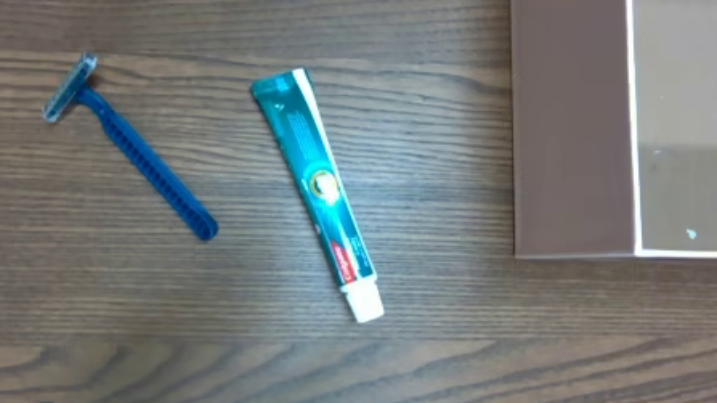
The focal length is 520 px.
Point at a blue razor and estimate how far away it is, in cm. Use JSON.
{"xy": [74, 90], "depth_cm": 27.2}
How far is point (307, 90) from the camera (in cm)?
29.1
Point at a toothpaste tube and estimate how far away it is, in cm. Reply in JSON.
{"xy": [284, 93], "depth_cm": 28.9}
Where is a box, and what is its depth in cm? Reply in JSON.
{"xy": [672, 45], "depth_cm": 32.6}
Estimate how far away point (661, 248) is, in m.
0.319
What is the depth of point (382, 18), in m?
0.306
